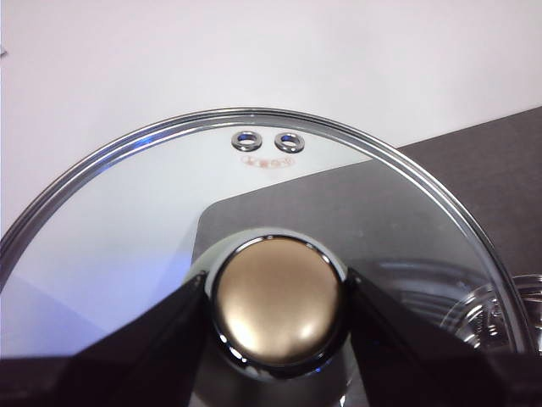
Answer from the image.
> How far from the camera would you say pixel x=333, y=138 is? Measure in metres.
I'd say 0.199 metres.
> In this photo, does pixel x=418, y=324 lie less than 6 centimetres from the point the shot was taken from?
No
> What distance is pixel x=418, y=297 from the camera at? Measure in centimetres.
Roughly 21.8 centimetres from the viewpoint.
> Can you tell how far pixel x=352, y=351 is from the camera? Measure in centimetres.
Looks like 12.0 centimetres.
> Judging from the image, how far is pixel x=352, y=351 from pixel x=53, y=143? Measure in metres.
Roughly 0.795 metres in a straight line.
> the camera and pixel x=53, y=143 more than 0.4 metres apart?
Yes
